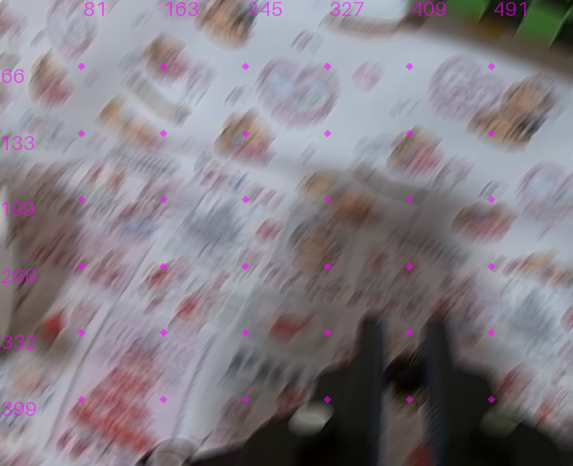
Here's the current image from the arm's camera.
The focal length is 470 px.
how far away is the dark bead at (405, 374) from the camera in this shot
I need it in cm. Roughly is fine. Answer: 12 centimetres
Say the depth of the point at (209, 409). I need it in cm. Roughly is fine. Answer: 18 centimetres
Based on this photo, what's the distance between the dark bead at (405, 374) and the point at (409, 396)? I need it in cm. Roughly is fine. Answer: 1 centimetre
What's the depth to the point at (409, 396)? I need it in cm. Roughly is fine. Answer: 12 centimetres
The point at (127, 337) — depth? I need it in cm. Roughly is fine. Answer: 20 centimetres
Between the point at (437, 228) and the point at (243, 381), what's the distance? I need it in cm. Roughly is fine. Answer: 13 centimetres
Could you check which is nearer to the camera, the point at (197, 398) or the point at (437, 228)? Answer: the point at (197, 398)
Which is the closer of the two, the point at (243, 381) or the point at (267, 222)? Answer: the point at (243, 381)
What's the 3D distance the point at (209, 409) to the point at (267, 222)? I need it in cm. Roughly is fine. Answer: 11 centimetres
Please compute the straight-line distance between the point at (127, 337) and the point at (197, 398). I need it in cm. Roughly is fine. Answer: 4 centimetres
